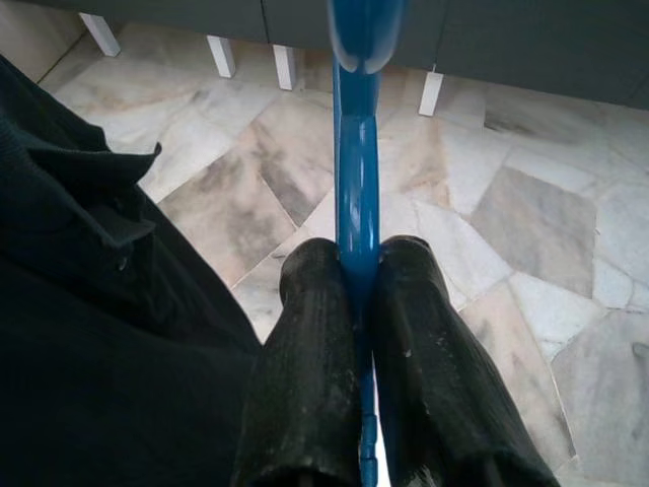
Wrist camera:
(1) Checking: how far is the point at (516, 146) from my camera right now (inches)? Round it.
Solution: 40in
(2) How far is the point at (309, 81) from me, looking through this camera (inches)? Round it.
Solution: 45in
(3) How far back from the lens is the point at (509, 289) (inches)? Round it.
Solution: 33in
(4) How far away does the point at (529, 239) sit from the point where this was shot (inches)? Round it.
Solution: 35in
